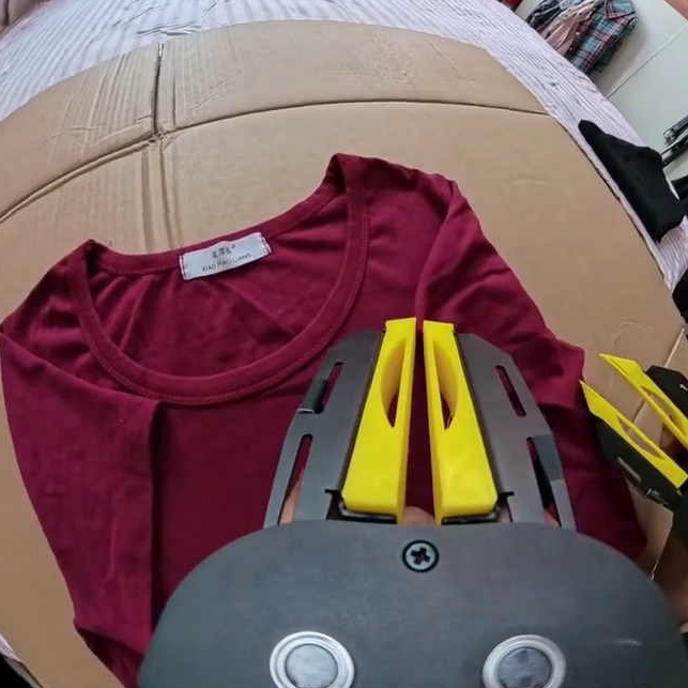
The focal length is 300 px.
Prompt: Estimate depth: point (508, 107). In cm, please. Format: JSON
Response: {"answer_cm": 46.0}

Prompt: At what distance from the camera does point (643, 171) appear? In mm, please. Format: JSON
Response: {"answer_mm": 531}

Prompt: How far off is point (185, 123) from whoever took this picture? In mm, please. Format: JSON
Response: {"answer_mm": 309}

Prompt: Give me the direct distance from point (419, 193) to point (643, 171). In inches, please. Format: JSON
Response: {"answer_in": 37.1}

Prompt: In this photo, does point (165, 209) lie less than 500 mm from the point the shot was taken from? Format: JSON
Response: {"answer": true}

